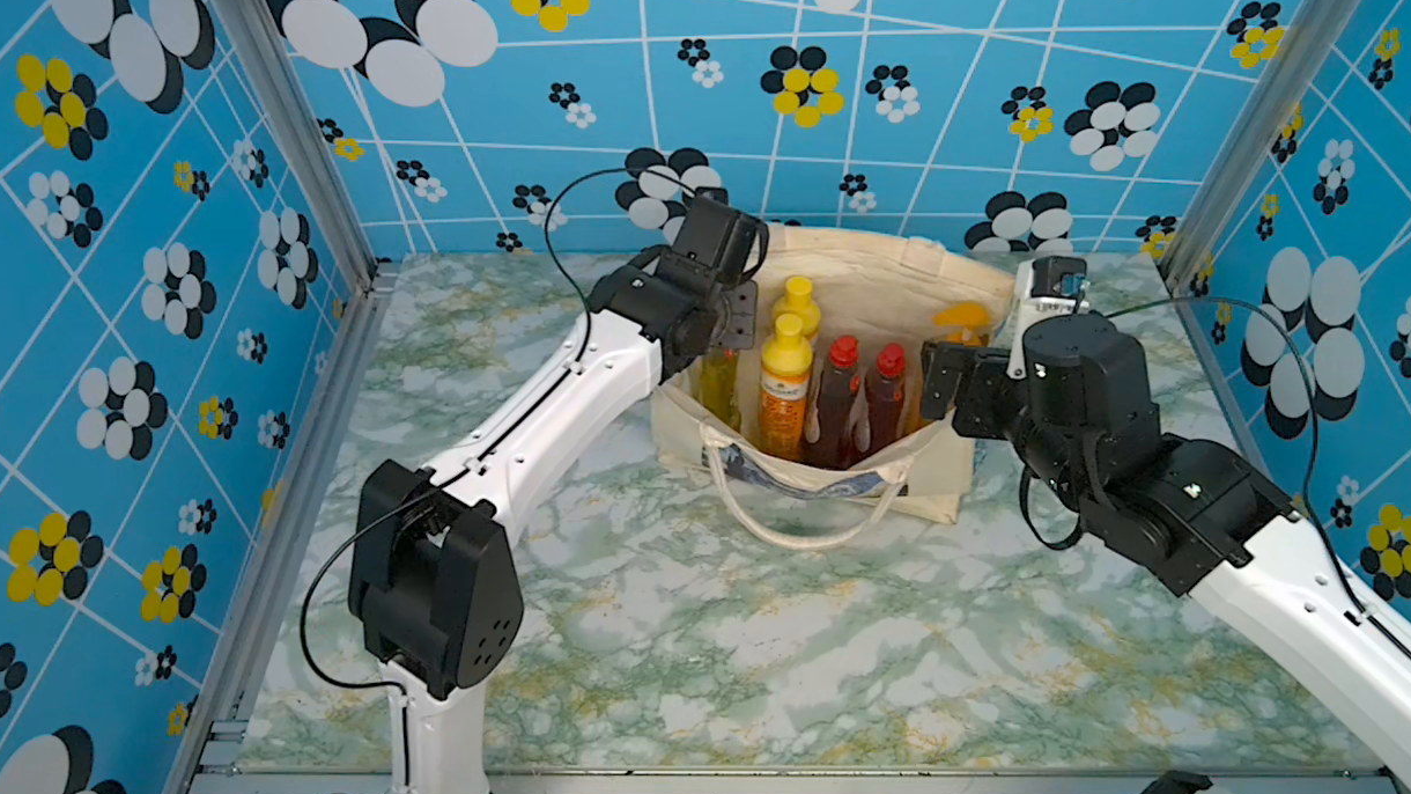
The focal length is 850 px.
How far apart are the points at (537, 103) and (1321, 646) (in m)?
0.947
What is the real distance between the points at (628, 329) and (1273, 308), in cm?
88.6
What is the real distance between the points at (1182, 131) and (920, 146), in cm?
32.9
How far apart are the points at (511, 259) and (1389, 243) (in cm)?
106.3
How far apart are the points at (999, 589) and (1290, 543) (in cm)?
47.9
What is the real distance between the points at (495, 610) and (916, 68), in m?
0.811
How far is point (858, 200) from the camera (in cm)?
119.6
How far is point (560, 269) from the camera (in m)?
0.666
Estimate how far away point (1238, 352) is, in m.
1.126
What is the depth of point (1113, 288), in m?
1.204
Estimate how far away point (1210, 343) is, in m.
1.190
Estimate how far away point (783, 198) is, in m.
1.188
